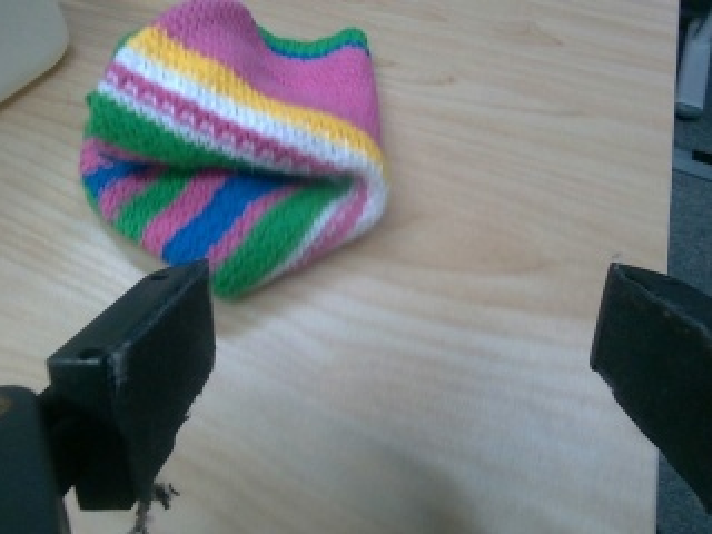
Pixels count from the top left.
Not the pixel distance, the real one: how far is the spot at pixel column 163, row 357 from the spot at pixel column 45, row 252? Roughly 13.2 cm.
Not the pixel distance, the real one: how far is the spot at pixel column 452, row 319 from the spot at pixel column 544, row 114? Roughly 12.9 cm.
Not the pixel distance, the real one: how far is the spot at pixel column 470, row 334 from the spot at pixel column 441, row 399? Roughly 2.5 cm.
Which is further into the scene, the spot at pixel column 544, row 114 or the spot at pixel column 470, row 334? The spot at pixel column 544, row 114.
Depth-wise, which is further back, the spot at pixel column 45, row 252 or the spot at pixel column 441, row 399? The spot at pixel column 45, row 252.
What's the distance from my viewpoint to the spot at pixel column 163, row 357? Roughly 7.6 cm.
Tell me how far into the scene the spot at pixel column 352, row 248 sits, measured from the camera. Roughly 18.2 cm.
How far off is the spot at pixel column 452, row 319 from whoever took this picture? Roughly 16.5 cm.
